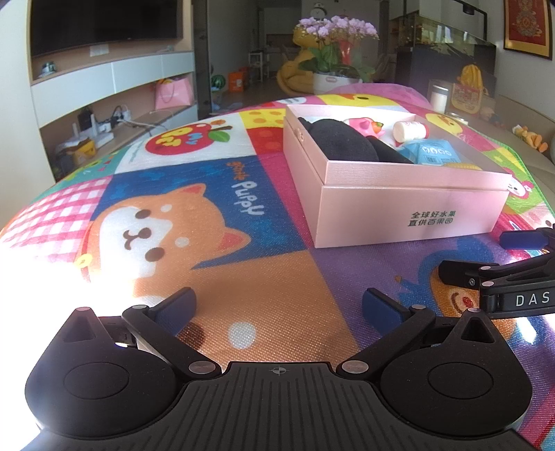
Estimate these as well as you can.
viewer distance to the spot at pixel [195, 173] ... 29 centimeters
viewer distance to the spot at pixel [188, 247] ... 19 centimeters
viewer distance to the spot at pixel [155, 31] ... 136 centimeters
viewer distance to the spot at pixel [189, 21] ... 166 centimeters
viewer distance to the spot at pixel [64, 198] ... 25 centimeters
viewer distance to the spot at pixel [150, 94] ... 179 centimeters
